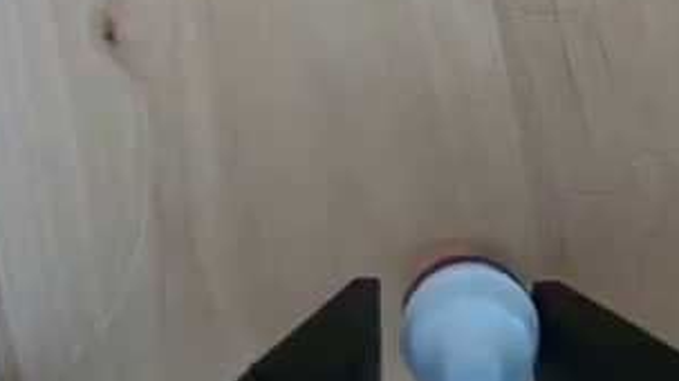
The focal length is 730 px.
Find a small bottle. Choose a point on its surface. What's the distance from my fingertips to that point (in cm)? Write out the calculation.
Where the fingertips would meet: at (466, 316), depth ≈ 10.9 cm
Small bottle: at (471, 317), depth ≈ 8.9 cm
Forward = object depth - fingertip depth = 8.9 - 10.9 = -2.0 cm
Right of the fingertips ≈ -0.1 cm
Down from the fingertips ≈ -0.3 cm
Straight-line distance = √(forward² + right² + down²) = √((-2.0)² + (-0.1)² + (-0.3)²) = 2.0 cm
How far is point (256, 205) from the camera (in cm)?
12.5
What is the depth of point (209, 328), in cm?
12.7
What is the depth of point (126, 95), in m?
0.12
